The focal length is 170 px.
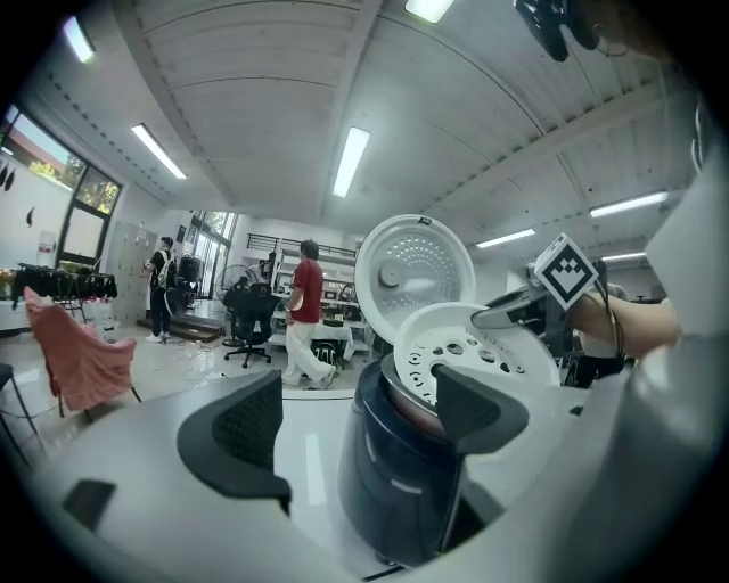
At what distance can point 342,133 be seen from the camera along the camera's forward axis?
1.55 meters

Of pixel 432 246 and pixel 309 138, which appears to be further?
pixel 309 138

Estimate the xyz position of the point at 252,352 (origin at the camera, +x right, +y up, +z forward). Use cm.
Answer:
(-171.1, -99.0, 227.9)

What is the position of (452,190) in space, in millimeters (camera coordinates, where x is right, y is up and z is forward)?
(1420, 1565, 2380)

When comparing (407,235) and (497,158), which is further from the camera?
(497,158)

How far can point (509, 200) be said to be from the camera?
218.5 cm

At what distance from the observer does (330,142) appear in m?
1.72

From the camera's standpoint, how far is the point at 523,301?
0.635ft

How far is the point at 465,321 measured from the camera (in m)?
0.27

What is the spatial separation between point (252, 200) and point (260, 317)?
2605 mm

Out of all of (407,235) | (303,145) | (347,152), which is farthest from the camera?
(303,145)

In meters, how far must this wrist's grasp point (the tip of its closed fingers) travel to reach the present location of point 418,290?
0.25

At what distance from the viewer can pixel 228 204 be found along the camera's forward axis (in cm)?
286.6

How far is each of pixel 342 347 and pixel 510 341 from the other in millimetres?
2601

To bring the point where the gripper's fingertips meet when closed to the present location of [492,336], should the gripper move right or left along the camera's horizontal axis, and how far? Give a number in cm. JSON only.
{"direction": "right", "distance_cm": 20.0}

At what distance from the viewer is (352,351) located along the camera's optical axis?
2.50 meters

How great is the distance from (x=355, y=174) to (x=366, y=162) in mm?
317

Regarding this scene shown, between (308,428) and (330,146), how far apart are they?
8.430 feet

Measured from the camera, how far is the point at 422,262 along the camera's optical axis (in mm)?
344

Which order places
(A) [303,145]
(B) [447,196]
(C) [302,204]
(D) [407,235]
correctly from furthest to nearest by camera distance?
1. (C) [302,204]
2. (B) [447,196]
3. (A) [303,145]
4. (D) [407,235]

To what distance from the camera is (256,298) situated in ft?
6.80

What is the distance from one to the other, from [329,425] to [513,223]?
4330 millimetres

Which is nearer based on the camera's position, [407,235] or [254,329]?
[407,235]

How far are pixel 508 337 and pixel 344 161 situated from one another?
209.3 cm

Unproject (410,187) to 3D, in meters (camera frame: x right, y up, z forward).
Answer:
(0.746, 1.625, 2.502)

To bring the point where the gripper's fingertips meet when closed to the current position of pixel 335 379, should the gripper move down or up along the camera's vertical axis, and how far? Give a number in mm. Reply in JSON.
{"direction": "down", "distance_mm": 1195}

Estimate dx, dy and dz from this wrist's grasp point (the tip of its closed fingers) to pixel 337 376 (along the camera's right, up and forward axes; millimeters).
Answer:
(-384, -1204, 2164)
